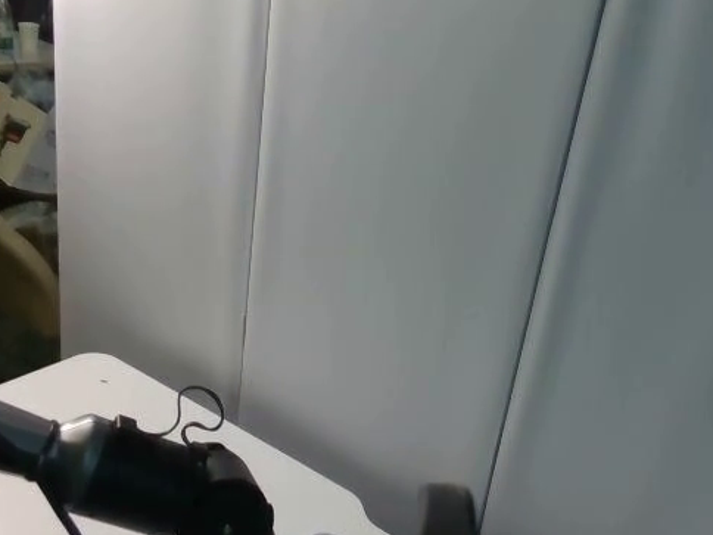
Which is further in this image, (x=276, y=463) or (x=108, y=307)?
(x=108, y=307)

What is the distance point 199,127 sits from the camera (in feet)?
3.843

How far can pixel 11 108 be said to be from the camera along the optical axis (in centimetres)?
225.1

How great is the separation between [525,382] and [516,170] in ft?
0.739

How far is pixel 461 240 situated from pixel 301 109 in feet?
0.838

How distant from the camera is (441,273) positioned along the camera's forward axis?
3.206ft

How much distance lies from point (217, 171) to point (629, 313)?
1.875 ft

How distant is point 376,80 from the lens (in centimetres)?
97.0

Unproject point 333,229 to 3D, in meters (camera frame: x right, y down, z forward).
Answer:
(-0.027, -0.045, 1.065)

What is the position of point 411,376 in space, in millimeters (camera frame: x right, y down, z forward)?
(65, 128, 1041)

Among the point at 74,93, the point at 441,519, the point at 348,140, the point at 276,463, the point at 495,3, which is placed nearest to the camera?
the point at 441,519

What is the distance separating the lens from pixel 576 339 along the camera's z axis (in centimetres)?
88.9

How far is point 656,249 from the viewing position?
814 millimetres

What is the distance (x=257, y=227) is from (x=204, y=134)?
0.140m

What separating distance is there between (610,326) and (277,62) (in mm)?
487

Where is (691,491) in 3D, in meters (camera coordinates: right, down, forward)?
(0.319, 0.214, 0.850)

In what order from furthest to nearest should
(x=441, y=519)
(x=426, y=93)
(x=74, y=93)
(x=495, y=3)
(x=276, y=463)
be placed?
(x=74, y=93)
(x=276, y=463)
(x=426, y=93)
(x=495, y=3)
(x=441, y=519)

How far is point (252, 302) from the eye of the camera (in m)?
1.192

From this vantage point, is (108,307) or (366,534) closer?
(366,534)

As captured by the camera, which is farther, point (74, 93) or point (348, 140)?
point (74, 93)

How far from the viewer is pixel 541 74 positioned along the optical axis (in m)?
0.844

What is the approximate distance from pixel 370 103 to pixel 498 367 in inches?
12.49

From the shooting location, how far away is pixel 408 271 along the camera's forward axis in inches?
39.60
